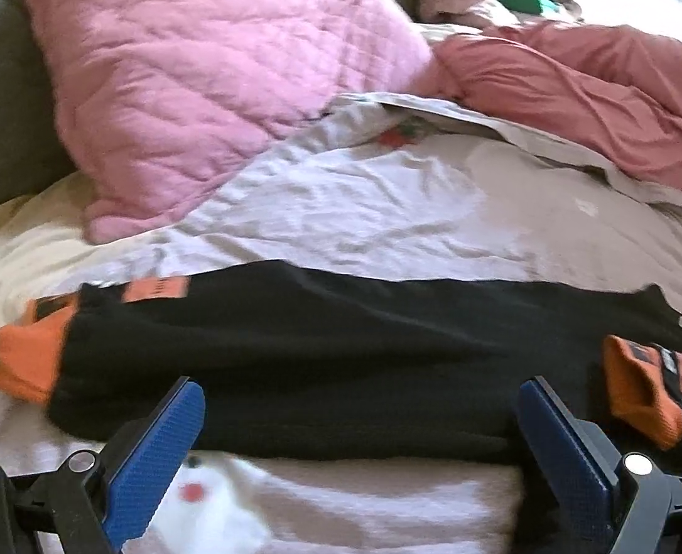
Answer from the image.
Of the point at 642,94 and the point at 328,193, the camera is closer to the point at 328,193.
In terms of distance to the camera, between the point at 485,386 and the point at 279,110 the larger belongs to the point at 279,110.
Measured from the camera, the point at 318,418 is 18.6 centimetres away.
The distance between the lens and the point at 672,324 is 26.0 centimetres.
The Euclidean distance from the point at 672,324 to the point at 642,94 measures 45.2 centimetres.
The point at 255,115 is at a depth of 39.6 centimetres.
The real-world distance between the point at 328,193 and the point at 318,418 is approximately 23.1 centimetres.
